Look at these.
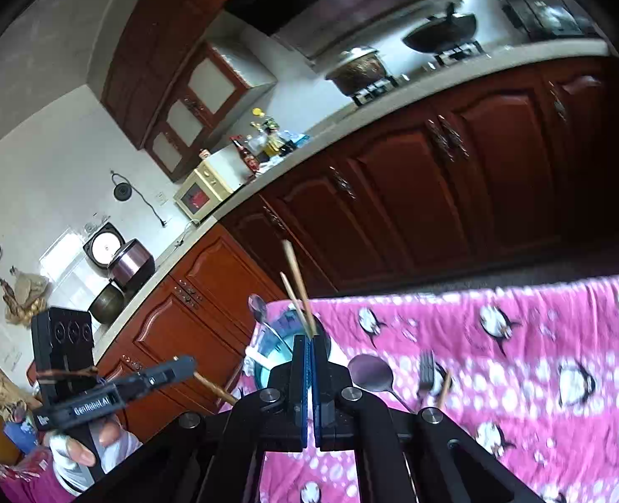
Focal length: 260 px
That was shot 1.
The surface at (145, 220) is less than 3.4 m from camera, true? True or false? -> True.
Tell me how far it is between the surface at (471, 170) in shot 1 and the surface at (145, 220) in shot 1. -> 1.87 m.
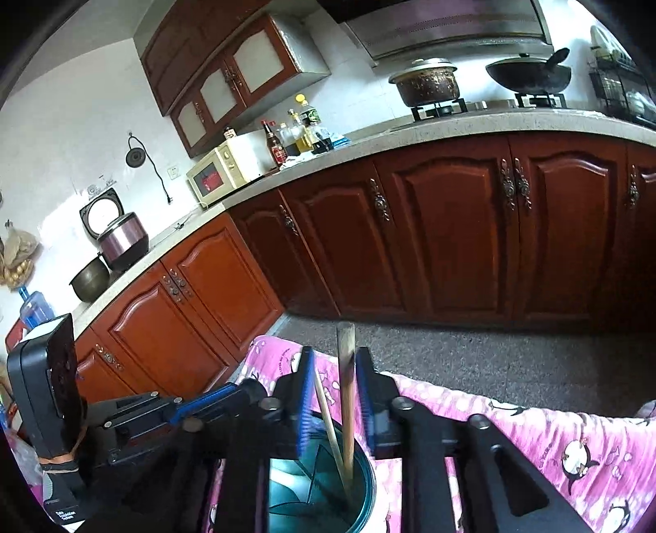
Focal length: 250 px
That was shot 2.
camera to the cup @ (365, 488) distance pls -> 0.14 m.
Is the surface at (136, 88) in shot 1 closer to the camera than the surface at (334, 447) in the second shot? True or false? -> False.
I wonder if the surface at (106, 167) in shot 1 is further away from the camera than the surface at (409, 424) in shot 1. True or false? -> True.
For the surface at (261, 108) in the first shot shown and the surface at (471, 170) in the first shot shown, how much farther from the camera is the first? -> 0.73 m.
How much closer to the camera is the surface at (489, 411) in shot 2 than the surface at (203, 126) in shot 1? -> 1.13 m.
